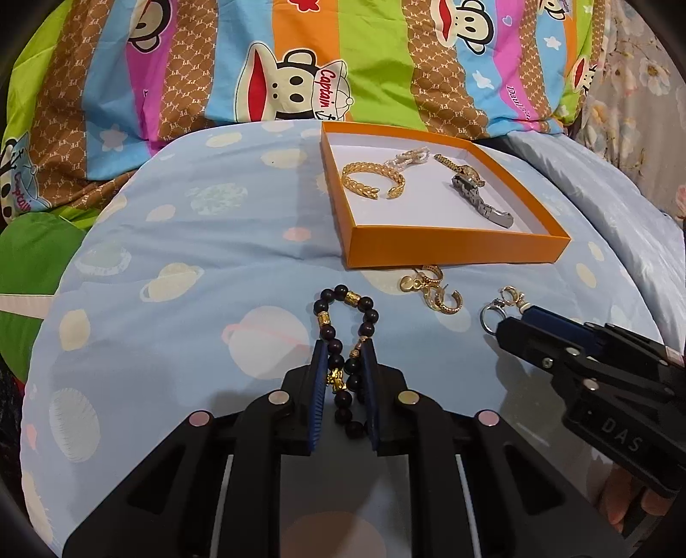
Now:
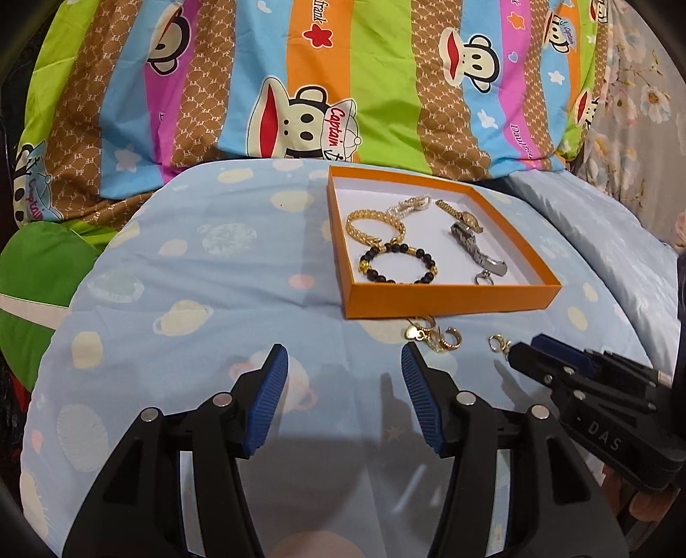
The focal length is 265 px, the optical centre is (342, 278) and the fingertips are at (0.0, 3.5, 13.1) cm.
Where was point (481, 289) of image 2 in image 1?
[491, 234]
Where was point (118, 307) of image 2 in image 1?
[105, 280]
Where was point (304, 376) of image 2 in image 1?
[304, 334]
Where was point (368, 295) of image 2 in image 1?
[371, 240]
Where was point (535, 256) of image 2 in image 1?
[540, 208]
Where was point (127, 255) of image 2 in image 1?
[113, 227]
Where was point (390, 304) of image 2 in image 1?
[395, 252]
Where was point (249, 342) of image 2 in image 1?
[243, 300]
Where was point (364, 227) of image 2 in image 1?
[361, 178]
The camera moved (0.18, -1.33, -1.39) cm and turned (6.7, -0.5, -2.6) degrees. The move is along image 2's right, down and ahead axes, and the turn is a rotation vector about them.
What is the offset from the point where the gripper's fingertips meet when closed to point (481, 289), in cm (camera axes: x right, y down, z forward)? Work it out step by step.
Match in image 1: (491, 234)
Lens distortion: too large to triangulate
Depth by eye ≈ 16.9 cm
Right of the camera ≈ 9.8 cm
Down from the camera ≈ 0.7 cm
From the fingertips = (right, down, depth) - fingertips = (9.8, 0.7, 16.9) - (0.0, 3.5, 13.1) = (9.8, -2.8, 3.8) cm
Between the fingers? no
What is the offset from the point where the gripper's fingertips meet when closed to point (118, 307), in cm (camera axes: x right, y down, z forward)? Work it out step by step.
Match in image 1: (105, 280)
Lens distortion: too large to triangulate
Depth by eye ≈ 14.9 cm
Right of the camera ≈ -17.3 cm
Down from the camera ≈ 2.2 cm
From the fingertips = (right, down, depth) - fingertips = (-17.3, 2.2, 14.9) - (0.0, 3.5, 13.1) = (-17.3, -1.3, 1.8) cm
Between the fingers? no
